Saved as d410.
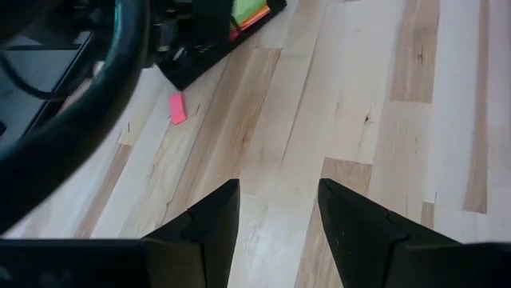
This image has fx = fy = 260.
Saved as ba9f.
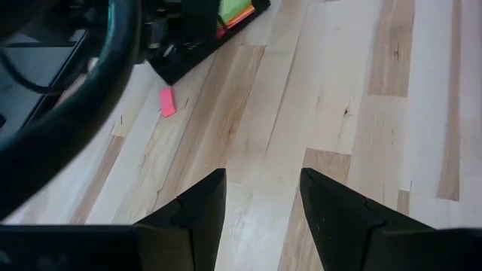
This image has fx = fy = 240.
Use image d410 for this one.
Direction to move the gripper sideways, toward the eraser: left.
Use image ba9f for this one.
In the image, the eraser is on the left.
